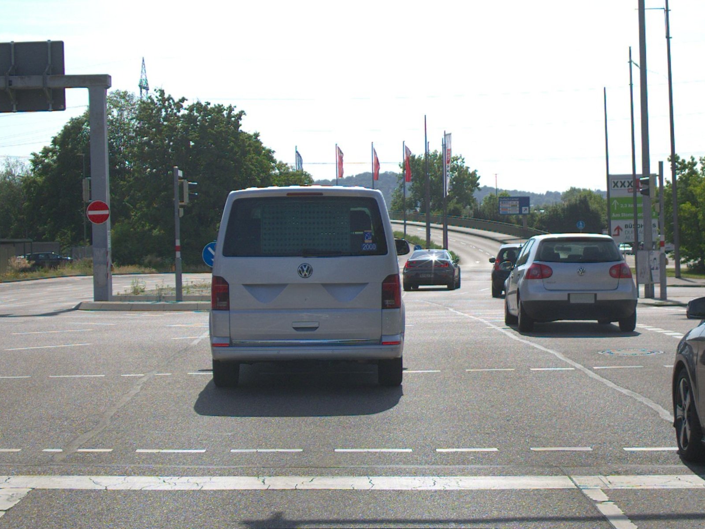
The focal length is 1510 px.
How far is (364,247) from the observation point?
1358 cm

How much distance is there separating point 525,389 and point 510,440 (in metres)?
3.48

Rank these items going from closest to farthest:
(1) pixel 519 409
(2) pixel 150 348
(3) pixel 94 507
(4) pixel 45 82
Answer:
(3) pixel 94 507 < (1) pixel 519 409 < (2) pixel 150 348 < (4) pixel 45 82

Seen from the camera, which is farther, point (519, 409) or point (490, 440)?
point (519, 409)

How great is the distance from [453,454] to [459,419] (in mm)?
1861

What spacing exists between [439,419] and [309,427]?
1.09m

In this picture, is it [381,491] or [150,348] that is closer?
[381,491]

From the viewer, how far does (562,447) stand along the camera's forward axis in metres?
10.6

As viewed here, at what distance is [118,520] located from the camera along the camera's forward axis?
26.5 feet

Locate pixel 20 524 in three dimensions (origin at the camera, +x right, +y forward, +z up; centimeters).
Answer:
(-174, 797, -136)

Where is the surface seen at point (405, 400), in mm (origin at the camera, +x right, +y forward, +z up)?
(483, 13726, -1222)

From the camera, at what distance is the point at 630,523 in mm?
7979

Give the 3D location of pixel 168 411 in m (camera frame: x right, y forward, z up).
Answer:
(-1.57, 12.84, -1.24)

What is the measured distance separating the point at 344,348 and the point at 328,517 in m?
5.37

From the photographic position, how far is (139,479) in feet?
30.9

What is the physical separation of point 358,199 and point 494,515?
5.74 meters

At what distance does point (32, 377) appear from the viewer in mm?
16320

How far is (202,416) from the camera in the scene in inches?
493

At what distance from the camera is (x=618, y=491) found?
8.93 metres

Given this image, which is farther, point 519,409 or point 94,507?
point 519,409

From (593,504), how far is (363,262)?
5343 millimetres

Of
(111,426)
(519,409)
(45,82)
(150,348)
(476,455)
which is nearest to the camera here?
(476,455)

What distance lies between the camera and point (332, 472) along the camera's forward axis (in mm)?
9698
